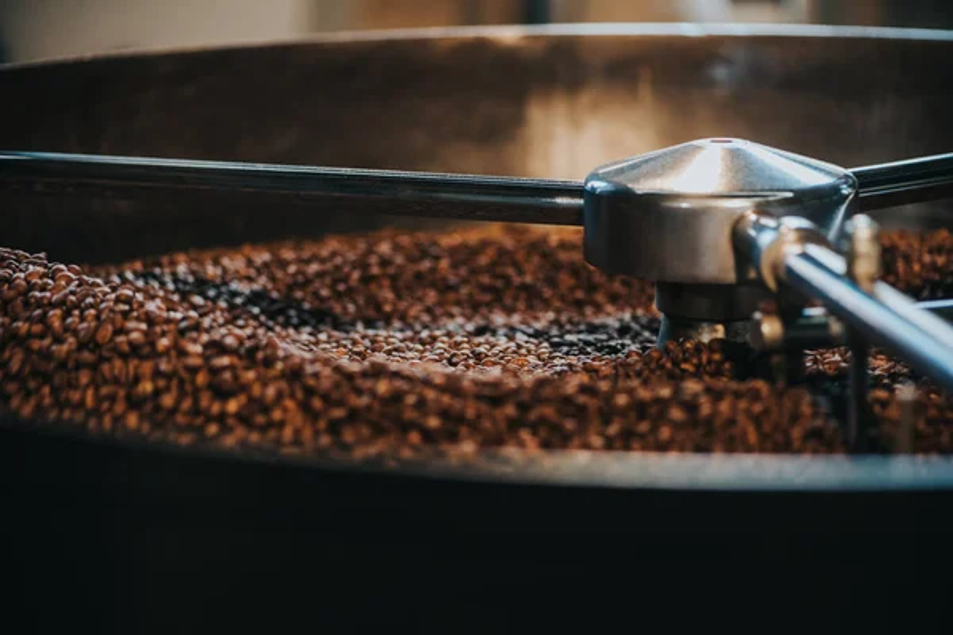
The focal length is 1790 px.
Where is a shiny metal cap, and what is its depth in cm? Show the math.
Position in the image: (702, 205)
Edges: (585, 230), (855, 180)
Size in pixels = √((855 - 585)² + (230 - 180)²) = 275 px
Physical size ≈ 15.4 cm
Distance = focal length × physical size / size in pixels = 1790 × 15.4 / 275 = 100.2 cm
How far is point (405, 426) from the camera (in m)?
0.811
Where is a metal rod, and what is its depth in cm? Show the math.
Position in the image: (858, 391)
Edges: (855, 329), (858, 450)
Size in pixels = √((858 - 855)² + (450 - 329)²) = 121 px
Physical size ≈ 5.4 cm
Distance = focal length × physical size / size in pixels = 1790 × 5.4 / 121 = 79.9 cm
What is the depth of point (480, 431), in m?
0.818
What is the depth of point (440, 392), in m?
0.839
